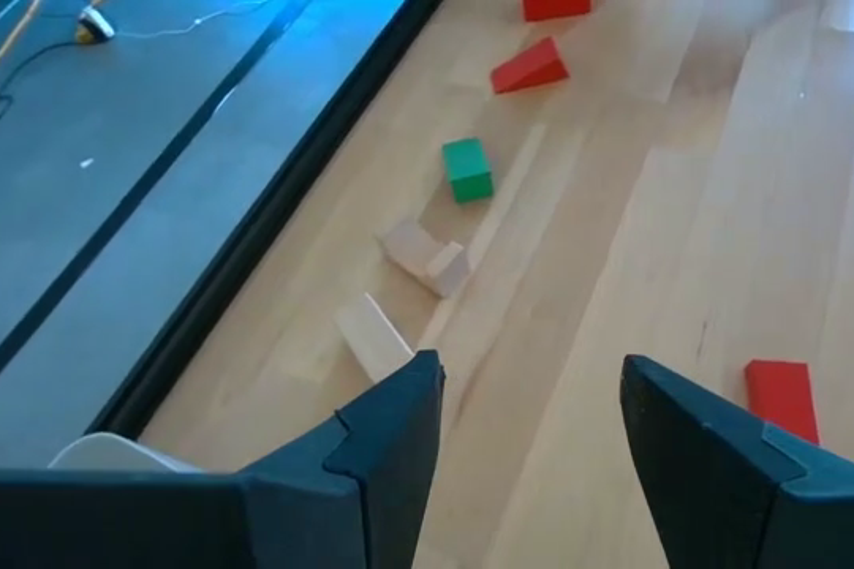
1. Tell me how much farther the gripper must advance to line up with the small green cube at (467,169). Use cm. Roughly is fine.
30 centimetres from the fingertips.
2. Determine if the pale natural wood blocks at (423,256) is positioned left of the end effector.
yes
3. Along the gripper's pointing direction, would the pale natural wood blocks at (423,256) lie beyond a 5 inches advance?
yes
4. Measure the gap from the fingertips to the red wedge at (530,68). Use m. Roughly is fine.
I'd put it at 0.39 metres.
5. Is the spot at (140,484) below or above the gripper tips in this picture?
In the picture, the spot at (140,484) is below the gripper tips.
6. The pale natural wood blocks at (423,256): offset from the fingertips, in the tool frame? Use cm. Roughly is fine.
Move 6 centimetres left, 5 centimetres down and 25 centimetres forward.
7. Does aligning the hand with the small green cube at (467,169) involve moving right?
no
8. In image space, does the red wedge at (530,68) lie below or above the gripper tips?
In the photo, the red wedge at (530,68) is above the gripper tips.
